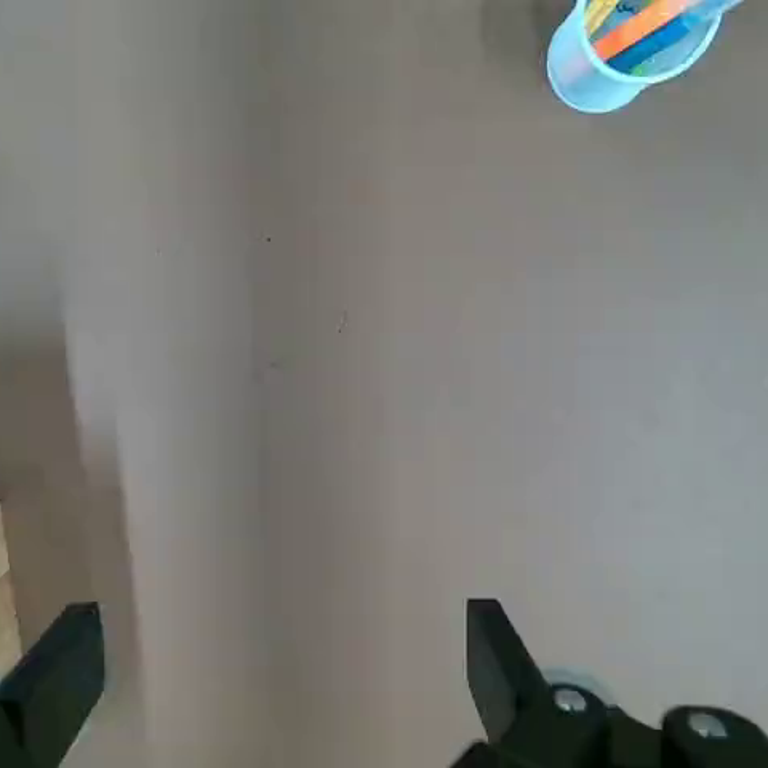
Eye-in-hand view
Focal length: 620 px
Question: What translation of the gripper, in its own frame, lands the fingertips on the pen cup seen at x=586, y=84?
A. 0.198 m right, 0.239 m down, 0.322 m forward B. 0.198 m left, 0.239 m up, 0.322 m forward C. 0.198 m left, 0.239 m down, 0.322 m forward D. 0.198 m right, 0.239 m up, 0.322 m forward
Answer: D

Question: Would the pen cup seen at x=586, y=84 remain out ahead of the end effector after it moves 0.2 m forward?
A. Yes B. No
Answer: A

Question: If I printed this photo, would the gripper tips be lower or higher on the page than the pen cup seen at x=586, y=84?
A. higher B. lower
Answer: B

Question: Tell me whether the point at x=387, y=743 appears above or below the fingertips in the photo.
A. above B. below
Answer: B

